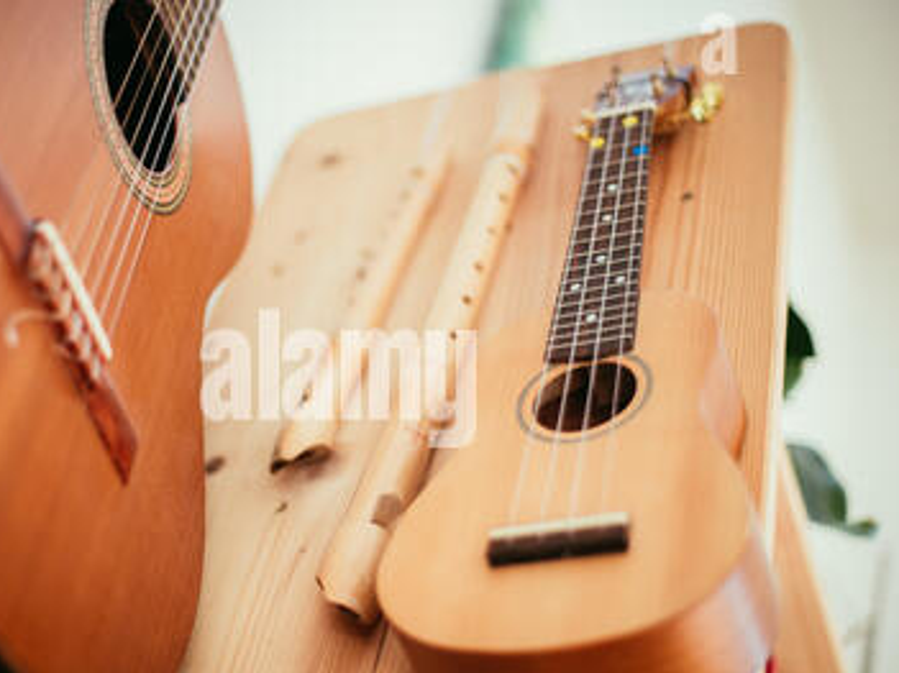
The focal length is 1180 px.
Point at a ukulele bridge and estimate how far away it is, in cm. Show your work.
Location: (559, 538)
Endpoints: (487, 548), (628, 530)
Size in pixels = sqrt((628 - 487)^2 + (548 - 530)^2) = 142 px
Physical size: about 6.4 cm
Depth = focal length * physical size / size in pixels = 1180 * 6.4 / 142 = 53.2 cm
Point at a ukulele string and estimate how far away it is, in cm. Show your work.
Location: (603, 316)
Endpoints: (572, 515), (618, 116)
Size in pixels = sqrt((618 - 572)^2 + (515 - 116)^2) = 402 px
Physical size: about 22.4 cm
Depth = focal length * physical size / size in pixels = 1180 * 22.4 / 402 = 65.8 cm
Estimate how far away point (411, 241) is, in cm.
83.6
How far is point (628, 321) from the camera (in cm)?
61.8
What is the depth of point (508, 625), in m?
0.51
